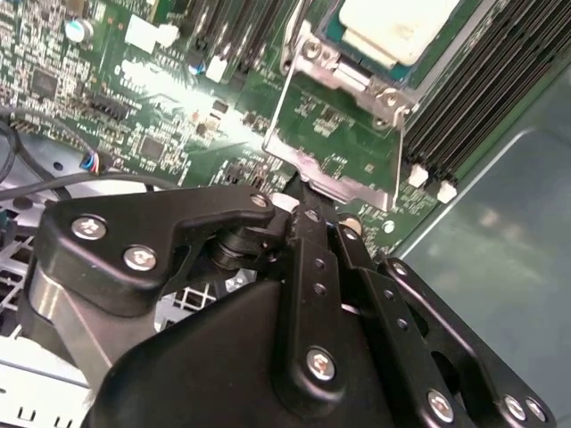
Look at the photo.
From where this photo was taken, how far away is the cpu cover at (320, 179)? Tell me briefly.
The estimated depth of the cpu cover at (320, 179) from the camera is 16 cm.

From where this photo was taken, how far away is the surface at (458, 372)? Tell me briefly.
The estimated depth of the surface at (458, 372) from the camera is 9 cm.

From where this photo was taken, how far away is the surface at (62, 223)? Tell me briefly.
The estimated depth of the surface at (62, 223) from the camera is 7 cm.

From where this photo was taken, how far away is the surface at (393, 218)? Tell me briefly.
The estimated depth of the surface at (393, 218) from the camera is 22 cm.

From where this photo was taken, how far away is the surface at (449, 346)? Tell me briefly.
The estimated depth of the surface at (449, 346) from the camera is 10 cm.

